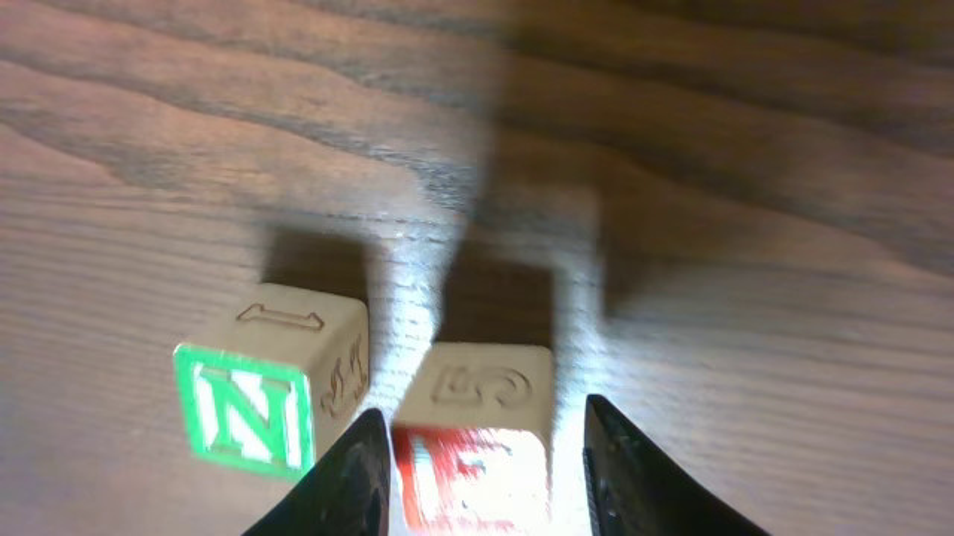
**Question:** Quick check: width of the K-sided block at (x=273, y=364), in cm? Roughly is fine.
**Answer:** 4 centimetres

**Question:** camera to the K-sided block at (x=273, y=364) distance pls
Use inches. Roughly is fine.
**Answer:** 4 inches

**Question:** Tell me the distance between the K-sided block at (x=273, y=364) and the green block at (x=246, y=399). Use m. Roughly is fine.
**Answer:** 0.01 metres

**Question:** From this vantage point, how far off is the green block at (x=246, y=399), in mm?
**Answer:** 97 millimetres

